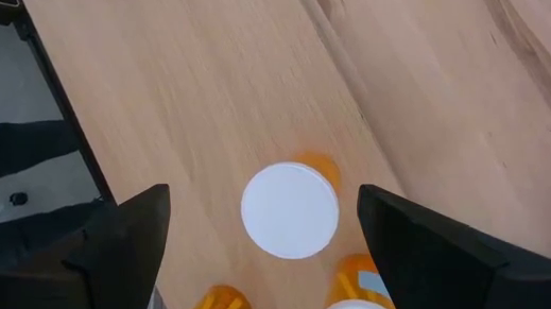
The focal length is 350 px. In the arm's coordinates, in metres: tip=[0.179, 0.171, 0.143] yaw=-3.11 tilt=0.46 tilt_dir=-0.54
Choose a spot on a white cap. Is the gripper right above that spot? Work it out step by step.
White cap: at (291, 206)
Where the gripper would land: (301, 168)
Offset right in the picture: about -0.004 m
Offset up in the picture: about -0.018 m
Picture right, in the arm's axes = (cos(yaw), sin(yaw)) = (cos(-3.11), sin(-3.11)) = (-1.000, -0.032)
Picture up, in the arm's axes = (-sin(yaw), cos(yaw)) = (0.032, -1.000)
Move = offset right * picture right + offset up * picture up = -0.004 * (-1.000, -0.032) + (-0.018) * (0.032, -1.000) = (0.003, 0.018) m
New position = tip + move = (0.179, 0.171) + (0.003, 0.018) = (0.182, 0.189) m
Length of the move = sqrt(0.003^2 + 0.018^2) = 0.018 m
Lined up (within 0.02 m)? 0.018 < 0.02, so yes
